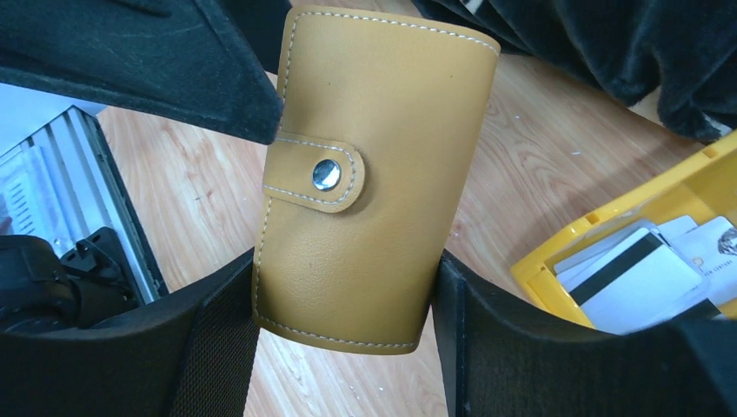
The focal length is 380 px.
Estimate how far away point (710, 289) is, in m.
0.282
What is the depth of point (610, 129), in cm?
34.5
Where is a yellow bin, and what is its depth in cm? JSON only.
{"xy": [692, 190], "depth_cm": 30.6}
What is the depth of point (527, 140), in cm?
35.9
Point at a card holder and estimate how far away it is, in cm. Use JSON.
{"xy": [388, 74], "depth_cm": 10.8}
